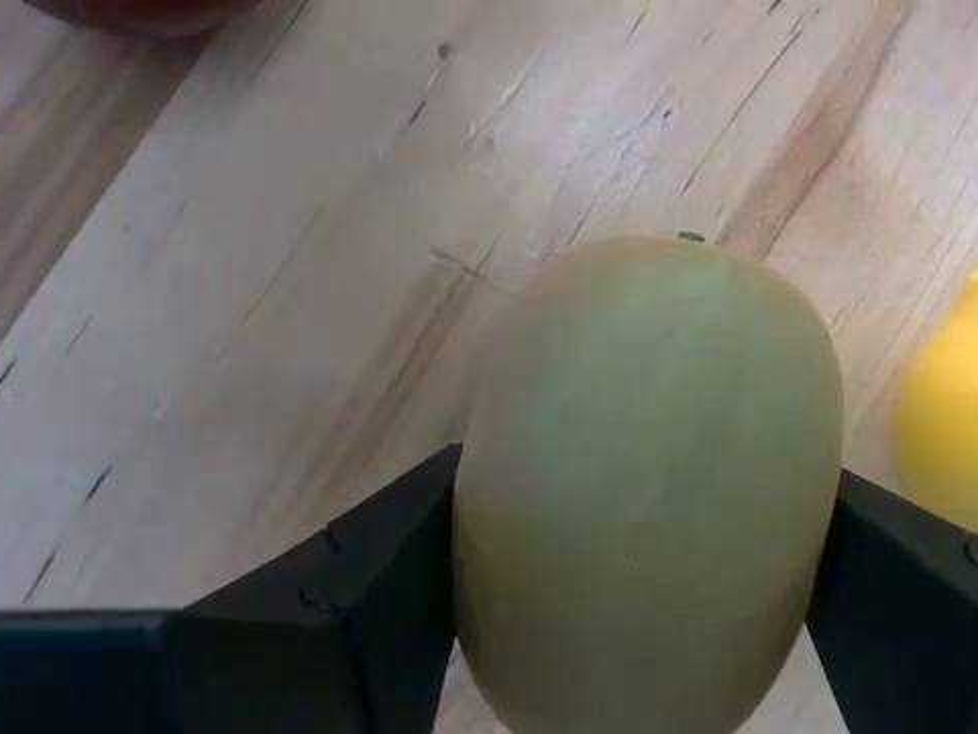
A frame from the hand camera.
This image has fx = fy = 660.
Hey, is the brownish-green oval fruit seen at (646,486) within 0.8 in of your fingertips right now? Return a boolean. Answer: false
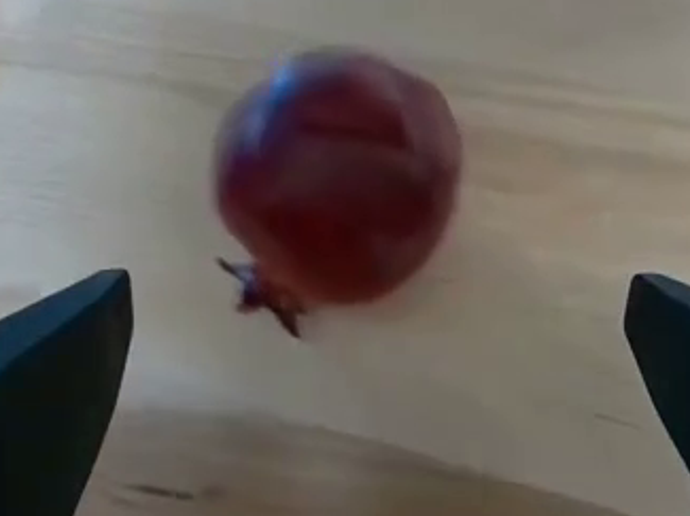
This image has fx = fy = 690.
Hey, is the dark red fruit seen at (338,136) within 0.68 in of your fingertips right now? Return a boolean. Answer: false
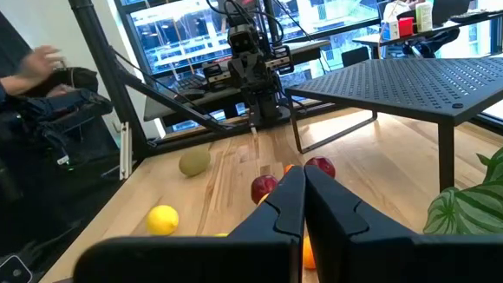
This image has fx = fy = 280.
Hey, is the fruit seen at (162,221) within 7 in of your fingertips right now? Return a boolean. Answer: false
